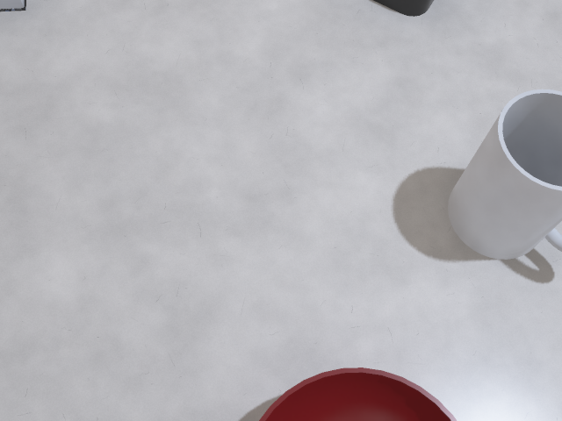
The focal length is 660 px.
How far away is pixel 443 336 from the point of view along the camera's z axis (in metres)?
0.47

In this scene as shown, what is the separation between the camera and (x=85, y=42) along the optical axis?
56.5cm

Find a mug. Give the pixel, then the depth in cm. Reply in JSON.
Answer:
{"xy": [524, 203], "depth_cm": 42.5}

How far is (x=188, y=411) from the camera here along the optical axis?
43.6 cm

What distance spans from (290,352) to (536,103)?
239 millimetres

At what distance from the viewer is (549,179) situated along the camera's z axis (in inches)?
19.58

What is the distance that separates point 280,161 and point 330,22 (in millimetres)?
154

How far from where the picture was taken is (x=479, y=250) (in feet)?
1.63

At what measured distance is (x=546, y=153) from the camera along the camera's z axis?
48.5 cm

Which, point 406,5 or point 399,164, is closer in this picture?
point 399,164

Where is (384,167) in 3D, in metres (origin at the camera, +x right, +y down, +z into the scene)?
(0.083, -0.034, 0.530)

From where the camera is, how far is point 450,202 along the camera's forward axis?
510mm

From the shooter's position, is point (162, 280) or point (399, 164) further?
point (399, 164)

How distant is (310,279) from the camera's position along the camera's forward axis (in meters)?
0.48

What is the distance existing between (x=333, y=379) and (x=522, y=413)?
0.468 feet

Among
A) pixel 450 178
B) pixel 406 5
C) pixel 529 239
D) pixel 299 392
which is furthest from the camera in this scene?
pixel 406 5

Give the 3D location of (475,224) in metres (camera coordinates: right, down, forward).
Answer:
(0.141, 0.010, 0.478)

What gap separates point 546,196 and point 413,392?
148 mm
